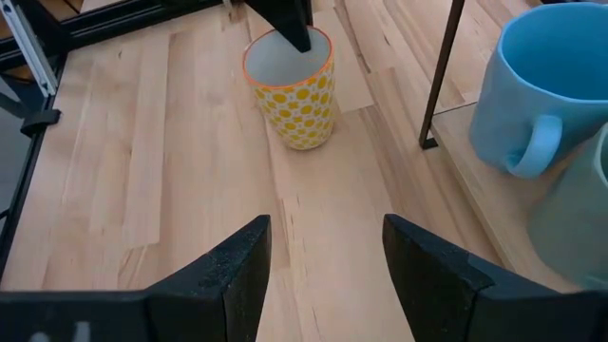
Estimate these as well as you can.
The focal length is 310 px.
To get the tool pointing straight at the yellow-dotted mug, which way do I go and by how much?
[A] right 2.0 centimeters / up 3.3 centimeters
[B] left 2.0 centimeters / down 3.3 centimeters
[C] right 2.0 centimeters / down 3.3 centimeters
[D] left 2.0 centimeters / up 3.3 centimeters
D
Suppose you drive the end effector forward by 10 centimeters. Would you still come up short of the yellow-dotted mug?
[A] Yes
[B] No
A
